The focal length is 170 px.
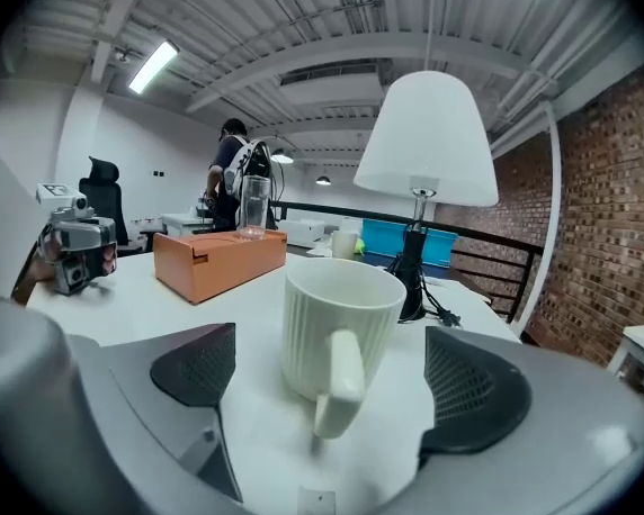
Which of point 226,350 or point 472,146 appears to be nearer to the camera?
point 226,350

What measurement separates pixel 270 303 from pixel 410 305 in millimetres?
217

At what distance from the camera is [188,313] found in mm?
186

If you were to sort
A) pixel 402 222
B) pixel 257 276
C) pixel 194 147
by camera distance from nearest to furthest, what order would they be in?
pixel 257 276, pixel 402 222, pixel 194 147

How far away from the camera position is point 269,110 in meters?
2.842

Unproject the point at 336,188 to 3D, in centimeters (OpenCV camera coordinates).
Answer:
(45.0, -223.0, 518.7)

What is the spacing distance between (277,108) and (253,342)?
4.206m

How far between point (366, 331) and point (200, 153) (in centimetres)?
459.9

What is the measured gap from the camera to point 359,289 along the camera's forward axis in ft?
0.520

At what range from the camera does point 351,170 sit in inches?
192.99

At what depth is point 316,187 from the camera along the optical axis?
5335mm

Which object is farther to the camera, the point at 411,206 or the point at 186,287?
the point at 411,206

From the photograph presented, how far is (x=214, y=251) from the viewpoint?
220 millimetres

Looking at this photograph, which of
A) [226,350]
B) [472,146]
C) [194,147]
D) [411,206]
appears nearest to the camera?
[226,350]

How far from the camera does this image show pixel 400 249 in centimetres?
69.0

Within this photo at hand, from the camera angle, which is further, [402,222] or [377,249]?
[402,222]

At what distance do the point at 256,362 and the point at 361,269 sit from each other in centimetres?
13.5

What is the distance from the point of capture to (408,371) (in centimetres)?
14.9

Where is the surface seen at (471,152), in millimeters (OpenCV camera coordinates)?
(160, -110, 125)

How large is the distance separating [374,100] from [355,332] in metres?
2.943

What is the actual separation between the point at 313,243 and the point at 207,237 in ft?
1.373

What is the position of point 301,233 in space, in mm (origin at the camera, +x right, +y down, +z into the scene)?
(-88, -101, 702)

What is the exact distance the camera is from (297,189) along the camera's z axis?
17.472ft
